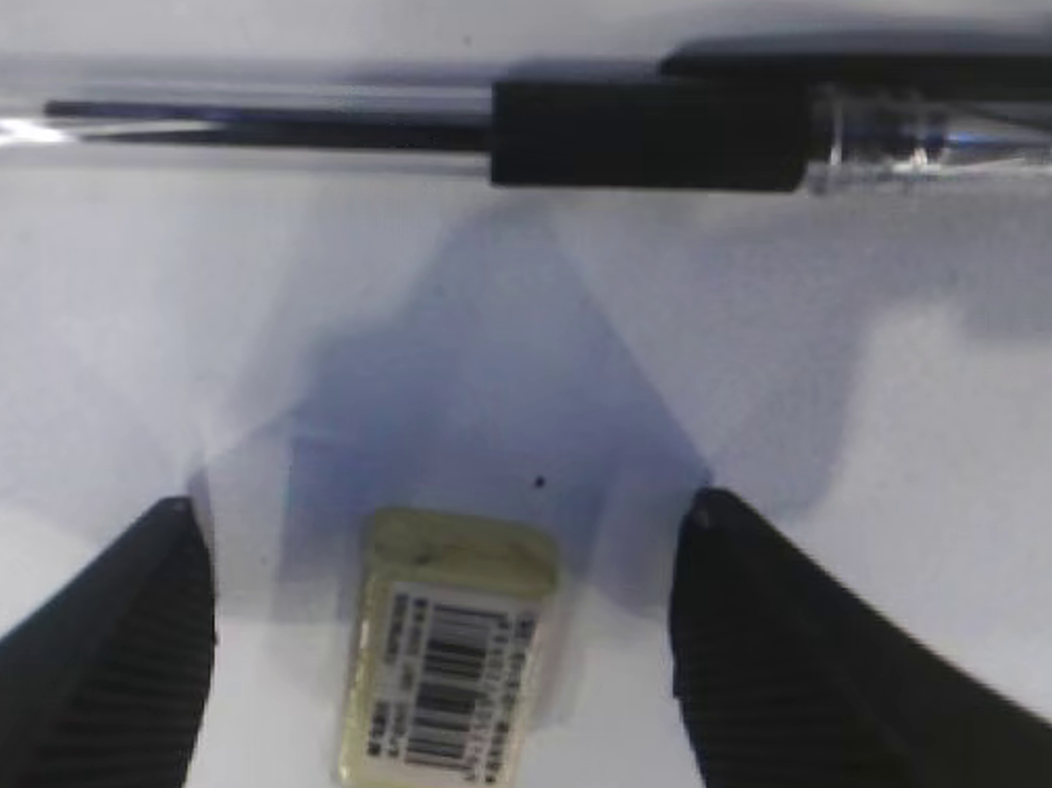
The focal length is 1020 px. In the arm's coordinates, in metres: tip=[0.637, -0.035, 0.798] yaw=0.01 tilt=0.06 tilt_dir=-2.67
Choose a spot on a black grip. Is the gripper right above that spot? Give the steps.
Black grip: at (650, 134)
Going straight down, the gripper lands at: (436, 522)
Gap right in the picture ≈ 0.020 m
Gap up in the picture ≈ 0.048 m
Picture right, in the arm's axes = (cos(yaw), sin(yaw)) = (cos(0.01), sin(0.01)) = (1.000, 0.010)
Picture up, in the arm's axes = (-sin(yaw), cos(yaw)) = (-0.010, 1.000)
Move = gap right × picture right + gap up × picture up = 0.020 × (1.000, 0.010) + 0.048 × (-0.010, 1.000) = (0.020, 0.048) m
Goal = tip + move = (0.637, -0.035) + (0.020, 0.048) = (0.657, 0.013) m
Distance to move = √(0.020² + 0.048²) = 0.052 m
Lined up (within 0.02 m)? 0.052 ≥ 0.02, so no
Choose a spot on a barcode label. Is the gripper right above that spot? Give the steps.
Barcode label: at (448, 657)
Going straight down, the gripper lands at: (436, 522)
Gap right in the picture ≈ 0.002 m
Gap up in the picture ≈ -0.009 m
Picture right, in the arm's axes = (cos(yaw), sin(yaw)) = (cos(0.01), sin(0.01)) = (1.000, 0.010)
Picture up, in the arm's axes = (-sin(yaw), cos(yaw)) = (-0.010, 1.000)
Move = gap right × picture right + gap up × picture up = 0.002 × (1.000, 0.010) + (-0.009) × (-0.010, 1.000) = (0.002, -0.009) m
Goal = tip + move = (0.637, -0.035) + (0.002, -0.009) = (0.639, -0.044) m
Distance to move = √(0.002² + (-0.009)²) = 0.009 m
Lined up (within 0.02 m)? 0.009 < 0.02, so yes
